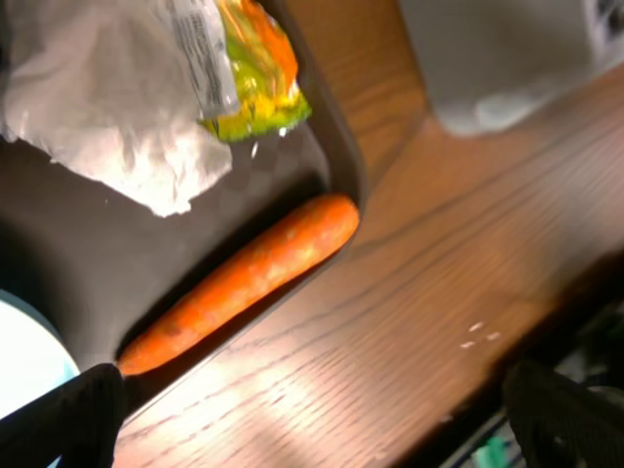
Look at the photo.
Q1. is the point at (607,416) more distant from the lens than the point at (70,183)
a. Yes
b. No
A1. b.

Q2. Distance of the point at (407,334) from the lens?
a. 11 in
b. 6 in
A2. a.

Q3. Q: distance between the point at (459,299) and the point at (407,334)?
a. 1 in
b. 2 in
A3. b.

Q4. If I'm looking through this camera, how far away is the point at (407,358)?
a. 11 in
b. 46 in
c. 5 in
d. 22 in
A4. a.

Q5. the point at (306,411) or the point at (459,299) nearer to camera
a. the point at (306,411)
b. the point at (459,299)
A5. a.

